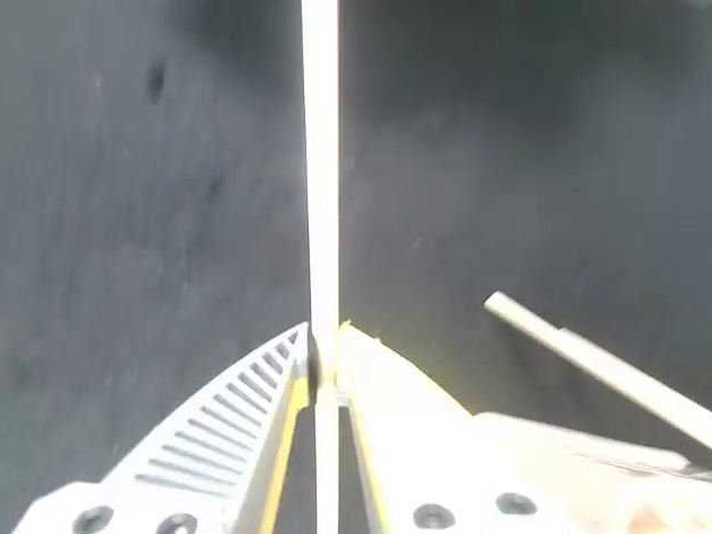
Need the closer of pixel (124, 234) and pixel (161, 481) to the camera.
pixel (161, 481)
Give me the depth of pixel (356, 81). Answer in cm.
37.5
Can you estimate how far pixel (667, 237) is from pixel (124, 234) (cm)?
37.8
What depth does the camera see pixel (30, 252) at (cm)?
33.4
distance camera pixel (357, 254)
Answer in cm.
35.3
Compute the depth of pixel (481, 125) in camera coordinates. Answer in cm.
37.3
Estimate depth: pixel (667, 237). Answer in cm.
36.5
